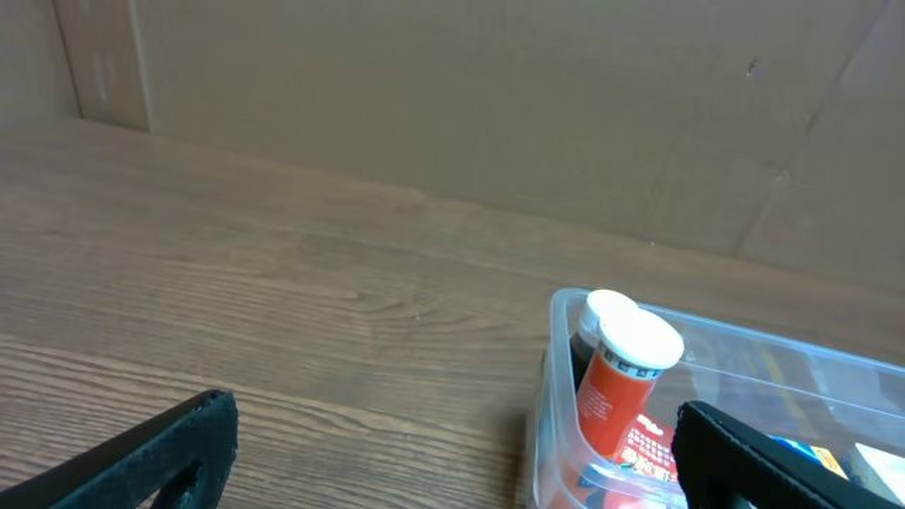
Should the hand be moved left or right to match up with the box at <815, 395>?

right

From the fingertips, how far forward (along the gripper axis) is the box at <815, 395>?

~0.150 m

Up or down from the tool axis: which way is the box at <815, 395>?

down

